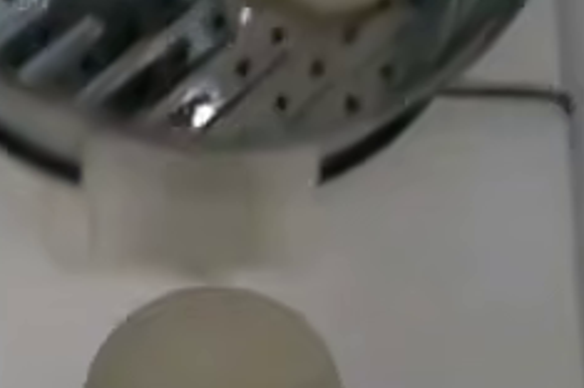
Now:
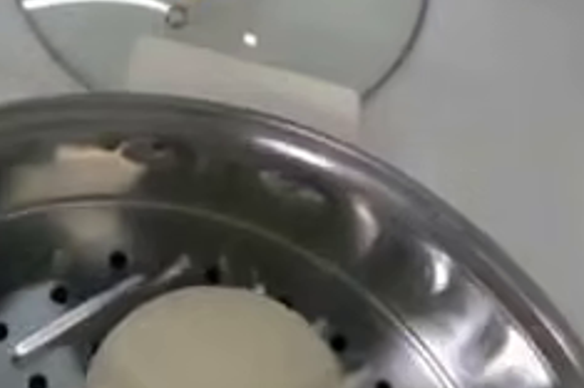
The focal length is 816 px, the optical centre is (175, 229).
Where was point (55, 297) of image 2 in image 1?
out of view
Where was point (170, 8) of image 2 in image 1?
out of view
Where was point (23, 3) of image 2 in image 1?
out of view
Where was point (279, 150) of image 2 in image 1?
out of view
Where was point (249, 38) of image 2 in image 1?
out of view
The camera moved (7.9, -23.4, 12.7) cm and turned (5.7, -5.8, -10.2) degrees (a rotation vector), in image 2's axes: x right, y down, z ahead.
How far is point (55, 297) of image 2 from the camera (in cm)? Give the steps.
In image 1: out of view, so can't triangulate
Depth: about 29.1 cm
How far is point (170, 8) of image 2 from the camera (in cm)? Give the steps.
In image 1: out of view, so can't triangulate
Depth: about 50.6 cm
